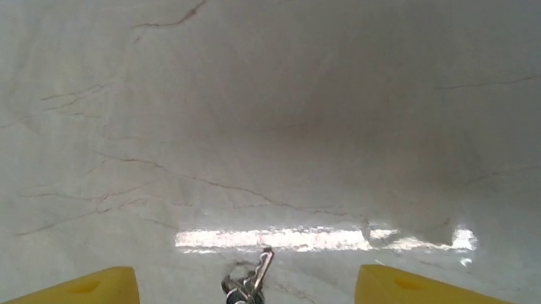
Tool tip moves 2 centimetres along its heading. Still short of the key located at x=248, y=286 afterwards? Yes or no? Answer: yes
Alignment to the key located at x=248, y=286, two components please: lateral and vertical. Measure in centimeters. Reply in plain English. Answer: To face the key located at x=248, y=286 head-on, the hand should translate 0.2 centimetres to the right and 4.2 centimetres down.
